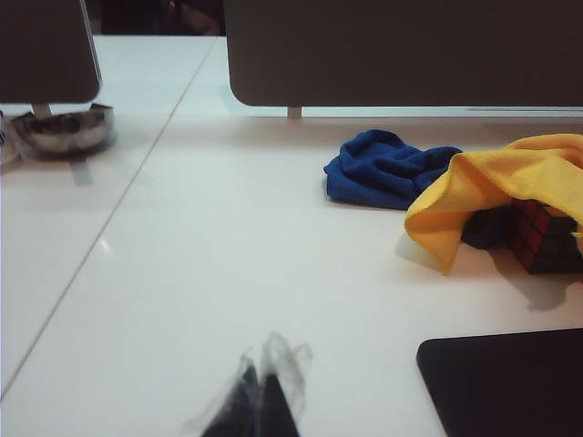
Input: Which is closer to where the photo was taken from, the cube at column 546, row 237 or the crumpled blue cloth at column 387, row 167?
Output: Pretty sure it's the cube.
Input: Please report the distance between the lens and pixel column 548, row 81.
Output: 66.5 centimetres or so.
Input: Find the real distance, not the image one, between pixel column 267, row 197 and the crumpled blue cloth at column 387, row 167.
Output: Looks like 13.6 centimetres.
